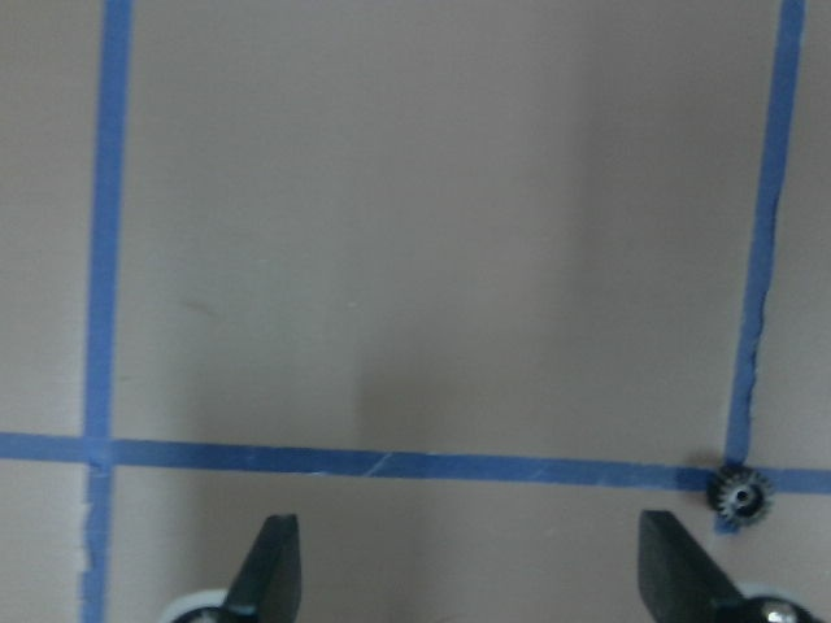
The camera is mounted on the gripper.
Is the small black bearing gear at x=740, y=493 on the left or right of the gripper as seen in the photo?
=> right
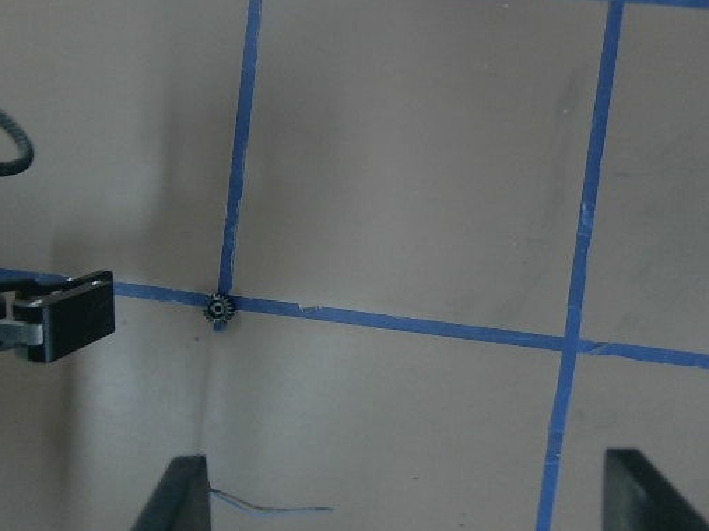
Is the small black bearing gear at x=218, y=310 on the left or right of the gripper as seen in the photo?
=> left
